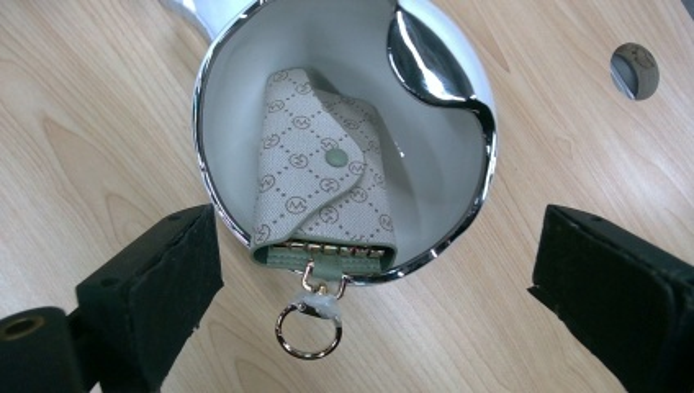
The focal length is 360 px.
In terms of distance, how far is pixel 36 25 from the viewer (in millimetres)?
208

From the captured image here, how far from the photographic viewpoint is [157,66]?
0.723 feet

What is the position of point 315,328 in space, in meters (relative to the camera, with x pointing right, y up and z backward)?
(-0.020, -0.084, -0.227)

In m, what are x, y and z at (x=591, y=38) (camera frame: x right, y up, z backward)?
(0.204, 0.131, -0.294)

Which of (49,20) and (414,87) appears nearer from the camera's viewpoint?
(414,87)

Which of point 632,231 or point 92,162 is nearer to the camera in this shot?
point 92,162

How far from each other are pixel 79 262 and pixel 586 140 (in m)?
0.365

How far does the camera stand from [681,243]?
29.5 cm

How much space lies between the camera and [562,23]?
0.948 ft

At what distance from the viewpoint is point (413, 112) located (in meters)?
0.189

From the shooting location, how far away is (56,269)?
0.657 ft

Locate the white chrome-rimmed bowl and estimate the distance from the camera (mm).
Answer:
(344,74), 197 mm

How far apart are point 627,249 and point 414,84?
0.083 meters

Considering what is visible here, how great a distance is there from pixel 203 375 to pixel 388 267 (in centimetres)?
14.1

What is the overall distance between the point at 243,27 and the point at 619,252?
0.484ft

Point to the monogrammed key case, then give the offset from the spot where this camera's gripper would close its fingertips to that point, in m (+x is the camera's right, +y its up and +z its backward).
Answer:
(323,185), offset (-0.019, 0.011, -0.040)

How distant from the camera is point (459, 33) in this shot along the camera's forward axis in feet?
0.449

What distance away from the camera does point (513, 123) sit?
0.888ft

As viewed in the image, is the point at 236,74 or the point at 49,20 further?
the point at 49,20
